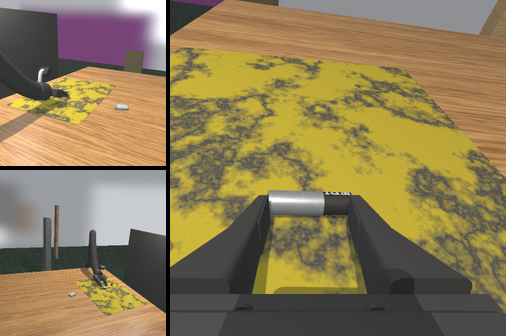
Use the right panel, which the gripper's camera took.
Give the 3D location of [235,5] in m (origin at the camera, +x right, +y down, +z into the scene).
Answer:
(-0.235, -0.371, 0.508)

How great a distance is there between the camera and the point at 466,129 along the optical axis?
0.27 metres

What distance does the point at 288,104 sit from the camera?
23.1 centimetres

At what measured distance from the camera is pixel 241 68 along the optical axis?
10.75 inches

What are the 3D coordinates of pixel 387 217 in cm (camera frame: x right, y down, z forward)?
(3.1, 3.1, 15.4)

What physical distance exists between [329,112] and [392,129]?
63 mm

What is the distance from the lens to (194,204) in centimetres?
12.8

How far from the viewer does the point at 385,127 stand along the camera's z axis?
0.769ft

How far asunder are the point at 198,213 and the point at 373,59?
1.163 ft

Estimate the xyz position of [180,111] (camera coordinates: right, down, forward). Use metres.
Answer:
(-0.138, -0.050, 0.189)

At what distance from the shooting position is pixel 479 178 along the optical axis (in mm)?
204

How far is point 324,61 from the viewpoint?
0.34 m

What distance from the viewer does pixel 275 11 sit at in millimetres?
523

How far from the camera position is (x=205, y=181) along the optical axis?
0.465ft
